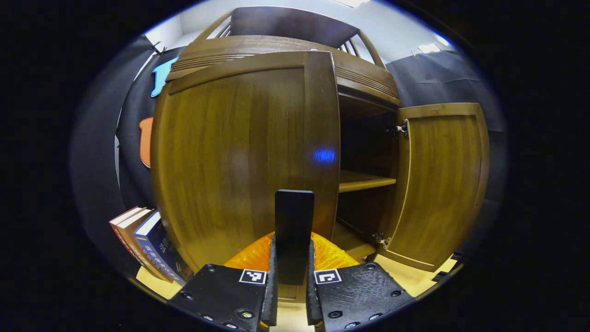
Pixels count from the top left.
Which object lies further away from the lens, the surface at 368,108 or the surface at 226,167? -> the surface at 368,108
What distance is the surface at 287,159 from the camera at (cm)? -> 15.3 cm
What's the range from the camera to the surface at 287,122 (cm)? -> 14.8 cm
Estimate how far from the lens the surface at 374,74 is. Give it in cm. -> 26.6 cm
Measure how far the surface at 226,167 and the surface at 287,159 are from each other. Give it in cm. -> 7.1 cm
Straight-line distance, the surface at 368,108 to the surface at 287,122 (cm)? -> 29.8 cm
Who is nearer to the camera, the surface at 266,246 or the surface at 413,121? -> the surface at 266,246
